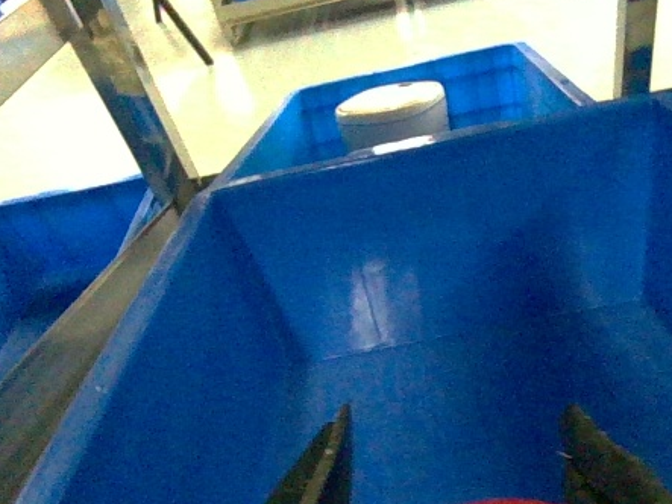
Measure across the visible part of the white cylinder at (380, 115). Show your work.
True span ≈ 13.8 cm
Opposite edges: (339, 124), (445, 102)
Span in pixels = sqrt((445 - 339)^2 + (124 - 102)^2) = 108 px
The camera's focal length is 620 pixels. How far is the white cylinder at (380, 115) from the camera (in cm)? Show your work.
Distance from the camera = focal length * true span / span in pixels = 620 * 13.8 / 108 = 79.2 cm
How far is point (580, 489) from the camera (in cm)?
9.0
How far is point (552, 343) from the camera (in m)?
0.493
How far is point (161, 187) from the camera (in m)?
0.902
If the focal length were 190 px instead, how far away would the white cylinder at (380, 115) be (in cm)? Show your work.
Distance from the camera = focal length * true span / span in pixels = 190 * 13.8 / 108 = 24.3 cm
